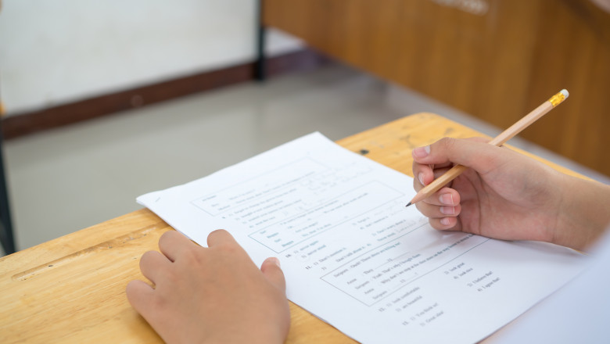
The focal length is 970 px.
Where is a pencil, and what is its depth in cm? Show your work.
Pixel: (495, 142)
Endpoints: (407, 205), (567, 91)
Size in pixels = sqrt((567 - 407)^2 + (205 - 91)^2) = 196 px
True size ≈ 16.5 cm
Depth = focal length * true size / size in pixels = 970 * 16.5 / 196 = 81.7 cm
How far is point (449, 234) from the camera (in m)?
0.82
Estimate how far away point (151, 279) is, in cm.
72.6
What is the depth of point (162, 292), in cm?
70.5
